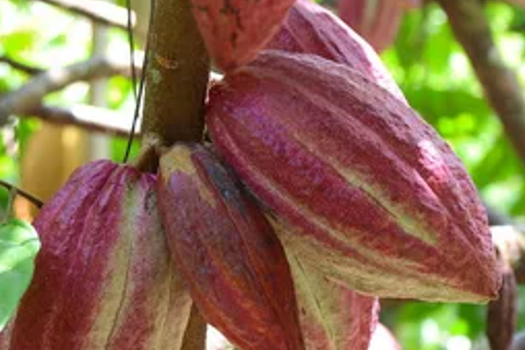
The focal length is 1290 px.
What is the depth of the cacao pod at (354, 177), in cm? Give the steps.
Opposite edges: (261, 51), (488, 301)
Real span ≈ 16.3 cm
Apparent span = √((488 − 261)² + (301 − 51)²) = 338 px
Distance = focal length × real span ÷ apparent span = 1290 × 16.3 ÷ 338 = 62.2 cm
